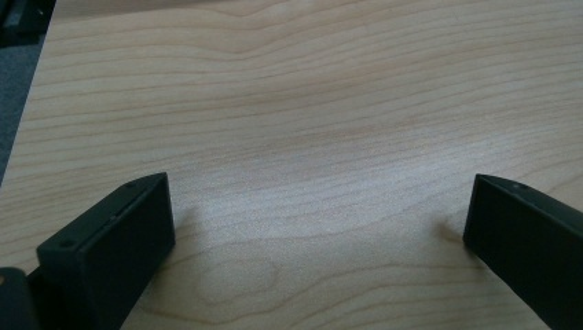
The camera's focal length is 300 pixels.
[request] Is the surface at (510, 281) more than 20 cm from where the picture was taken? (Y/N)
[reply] N
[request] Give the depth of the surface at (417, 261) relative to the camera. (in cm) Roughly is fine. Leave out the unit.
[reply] 9
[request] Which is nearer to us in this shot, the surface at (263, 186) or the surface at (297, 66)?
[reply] surface at (263, 186)
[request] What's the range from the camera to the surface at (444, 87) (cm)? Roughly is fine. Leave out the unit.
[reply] 12
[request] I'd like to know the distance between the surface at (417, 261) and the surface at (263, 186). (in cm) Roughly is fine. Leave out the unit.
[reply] 6
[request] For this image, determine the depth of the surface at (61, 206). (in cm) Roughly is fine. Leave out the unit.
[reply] 10
